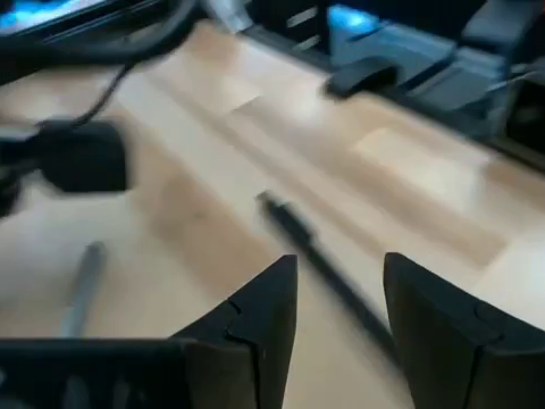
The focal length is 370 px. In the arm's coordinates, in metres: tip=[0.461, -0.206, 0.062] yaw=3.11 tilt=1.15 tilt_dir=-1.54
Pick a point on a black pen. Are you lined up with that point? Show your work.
Black pen: at (318, 256)
Spot straight below the gripper: (355, 359)
Offset right in the image: about -0.014 m
Offset up in the image: about 0.053 m
Image right, in the arm's axes = (cos(yaw), sin(yaw)) = (cos(3.11), sin(3.11)) = (-1.000, 0.032)
Image up, in the arm's axes = (-sin(yaw), cos(yaw)) = (-0.032, -1.000)
Move = offset right * image right + offset up * image up = -0.014 * (-1.000, 0.032) + 0.053 * (-0.032, -1.000) = (0.012, -0.053) m
New position = tip + move = (0.461, -0.206) + (0.012, -0.053) = (0.473, -0.259) m
Distance to move = sqrt(0.012^2 + (-0.053)^2) = 0.054 m
Lined up (within 0.02 m)? 0.054 >= 0.02, so no
